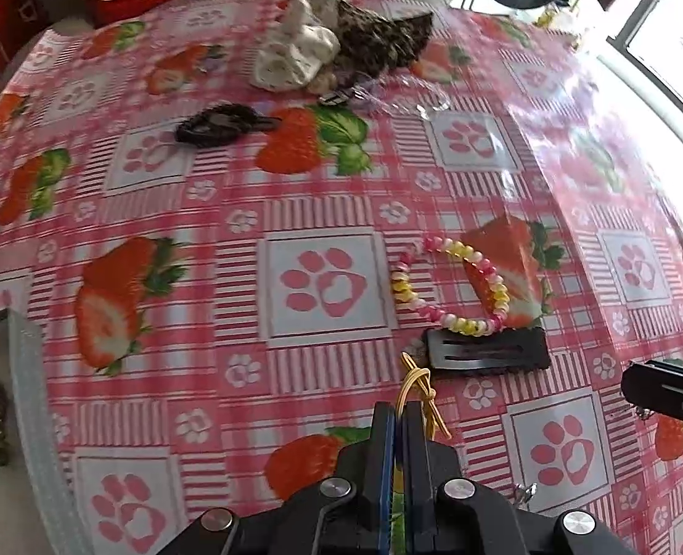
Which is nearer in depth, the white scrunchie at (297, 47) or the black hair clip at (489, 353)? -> the black hair clip
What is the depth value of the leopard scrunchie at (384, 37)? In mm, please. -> 300 millimeters
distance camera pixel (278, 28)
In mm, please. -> 298 millimeters
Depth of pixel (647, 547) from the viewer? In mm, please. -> 144 millimeters
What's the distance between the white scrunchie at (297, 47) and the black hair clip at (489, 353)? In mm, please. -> 277 millimeters
